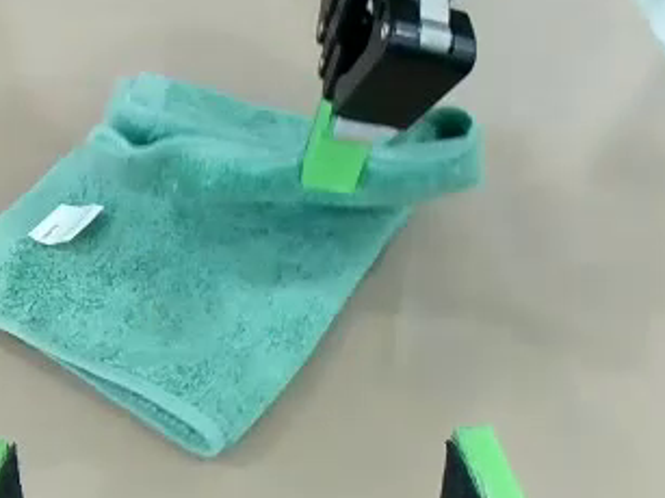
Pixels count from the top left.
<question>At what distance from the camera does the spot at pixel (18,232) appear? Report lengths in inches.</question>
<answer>15.4 in</answer>
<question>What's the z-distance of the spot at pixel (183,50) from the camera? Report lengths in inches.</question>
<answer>20.3 in</answer>
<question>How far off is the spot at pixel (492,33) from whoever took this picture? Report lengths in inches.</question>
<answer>22.7 in</answer>
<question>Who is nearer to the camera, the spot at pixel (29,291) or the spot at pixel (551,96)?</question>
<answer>The spot at pixel (29,291)</answer>
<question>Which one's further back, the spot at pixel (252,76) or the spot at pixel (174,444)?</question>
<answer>The spot at pixel (252,76)</answer>
